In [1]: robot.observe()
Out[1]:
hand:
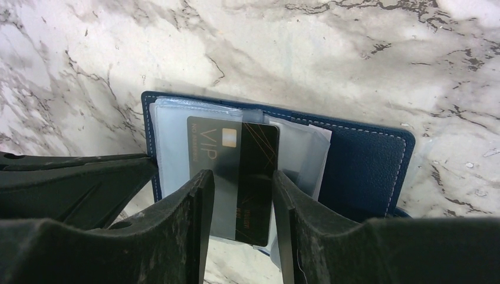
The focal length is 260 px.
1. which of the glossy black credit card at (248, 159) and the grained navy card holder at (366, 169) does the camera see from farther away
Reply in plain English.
From the camera's viewpoint, the farther of the glossy black credit card at (248, 159) and the grained navy card holder at (366, 169) is the glossy black credit card.
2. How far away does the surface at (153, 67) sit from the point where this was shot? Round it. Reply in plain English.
From the lens, the surface at (153, 67) is about 18 centimetres away.
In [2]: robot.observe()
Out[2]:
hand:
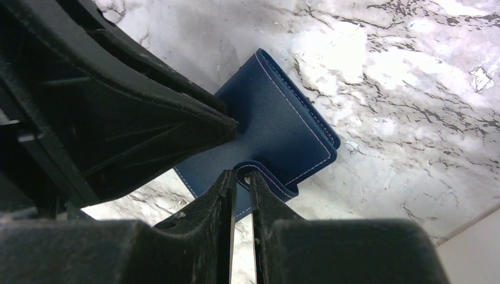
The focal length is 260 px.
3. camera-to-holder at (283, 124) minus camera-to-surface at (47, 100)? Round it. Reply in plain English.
Behind the surface at (47, 100), at a greater camera distance, sits the holder at (283, 124), by 7 centimetres.
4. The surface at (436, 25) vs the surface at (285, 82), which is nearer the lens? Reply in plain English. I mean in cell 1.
When the surface at (436, 25) and the surface at (285, 82) are compared by distance to the camera, the closer is the surface at (436, 25).
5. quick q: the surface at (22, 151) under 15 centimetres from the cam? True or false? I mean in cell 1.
False
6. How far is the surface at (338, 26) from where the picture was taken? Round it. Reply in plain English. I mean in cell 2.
Relative to the camera, the surface at (338, 26) sits at a depth of 14 centimetres.
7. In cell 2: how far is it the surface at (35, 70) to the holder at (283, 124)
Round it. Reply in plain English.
As the crow flies, the surface at (35, 70) to the holder at (283, 124) is 11 centimetres.
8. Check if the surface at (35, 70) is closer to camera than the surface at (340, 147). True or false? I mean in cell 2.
True
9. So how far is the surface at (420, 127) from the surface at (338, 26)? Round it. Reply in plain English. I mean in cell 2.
A string stretched from the surface at (420, 127) to the surface at (338, 26) would measure 7 centimetres.
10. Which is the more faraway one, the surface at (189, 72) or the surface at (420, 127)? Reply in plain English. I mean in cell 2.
Between the surface at (189, 72) and the surface at (420, 127), the greater distance from the camera belongs to the surface at (189, 72).
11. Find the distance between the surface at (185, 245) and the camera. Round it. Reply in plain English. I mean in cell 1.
From where the picture was taken, the surface at (185, 245) is about 9 centimetres away.
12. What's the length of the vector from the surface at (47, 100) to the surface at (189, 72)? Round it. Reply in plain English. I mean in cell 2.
The distance from the surface at (47, 100) to the surface at (189, 72) is 11 centimetres.
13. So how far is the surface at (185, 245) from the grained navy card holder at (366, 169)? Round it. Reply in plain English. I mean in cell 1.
The Euclidean distance from the surface at (185, 245) to the grained navy card holder at (366, 169) measures 9 centimetres.
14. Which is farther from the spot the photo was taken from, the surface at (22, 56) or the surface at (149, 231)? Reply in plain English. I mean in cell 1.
Given the surface at (22, 56) and the surface at (149, 231), the farther one from the lens is the surface at (22, 56).
